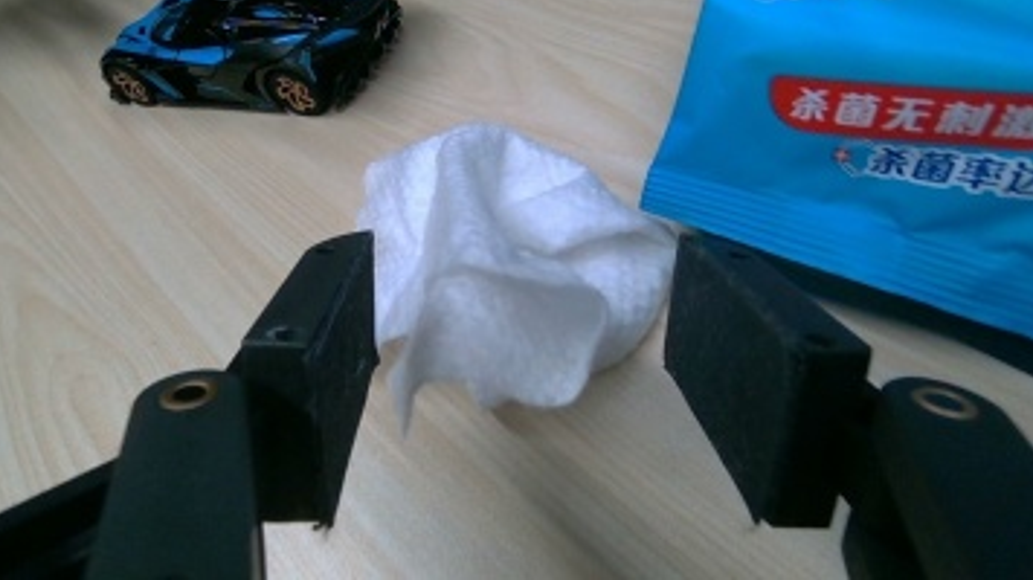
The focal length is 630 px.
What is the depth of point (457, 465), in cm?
14.4
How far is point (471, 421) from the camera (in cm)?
15.0
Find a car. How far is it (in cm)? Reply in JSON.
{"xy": [268, 42], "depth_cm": 23.4}
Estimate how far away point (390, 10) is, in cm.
25.3
